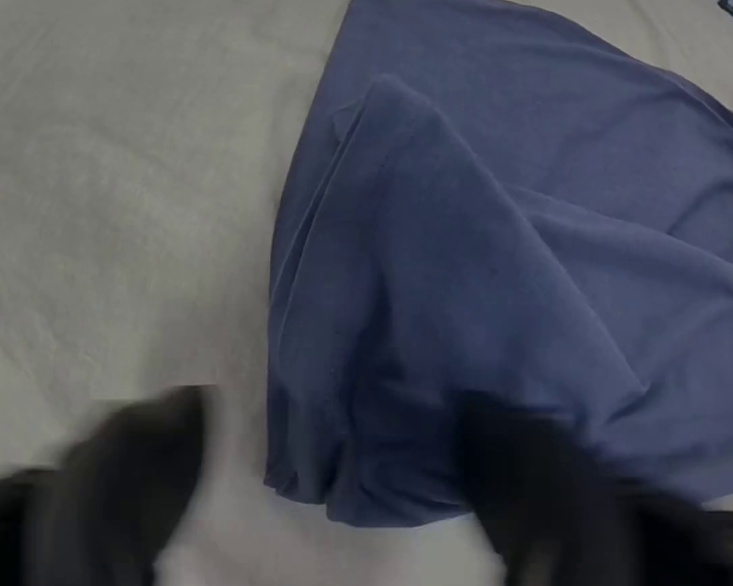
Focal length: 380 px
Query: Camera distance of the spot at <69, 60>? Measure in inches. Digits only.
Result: 5.8
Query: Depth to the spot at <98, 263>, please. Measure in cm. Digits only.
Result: 12.5
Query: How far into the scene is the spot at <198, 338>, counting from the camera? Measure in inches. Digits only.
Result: 5.0
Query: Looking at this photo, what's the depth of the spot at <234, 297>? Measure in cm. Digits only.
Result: 13.2
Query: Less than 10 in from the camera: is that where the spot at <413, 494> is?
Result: yes
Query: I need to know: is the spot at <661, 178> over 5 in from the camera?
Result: yes
